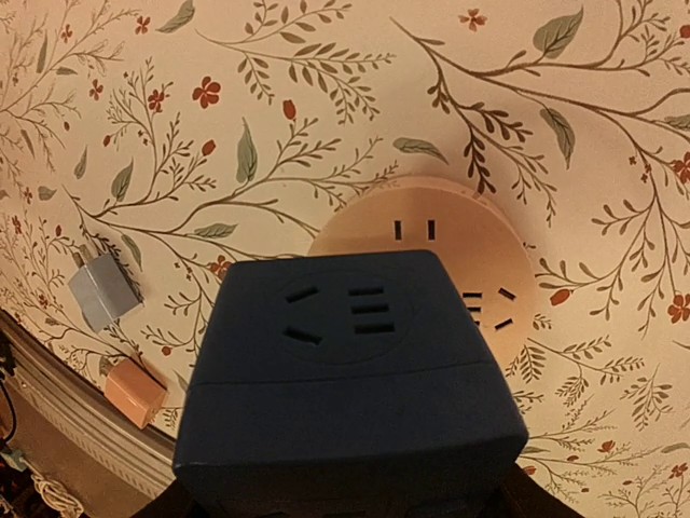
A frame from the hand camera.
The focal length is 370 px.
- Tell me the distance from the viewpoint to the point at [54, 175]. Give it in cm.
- ~21.4cm.
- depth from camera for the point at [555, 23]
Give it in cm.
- ~11.9cm.
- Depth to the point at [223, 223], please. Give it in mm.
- ~189mm.
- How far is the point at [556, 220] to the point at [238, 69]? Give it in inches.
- ~6.6in.
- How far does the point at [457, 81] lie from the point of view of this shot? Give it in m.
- ~0.140m.
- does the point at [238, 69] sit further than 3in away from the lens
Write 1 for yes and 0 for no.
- 1
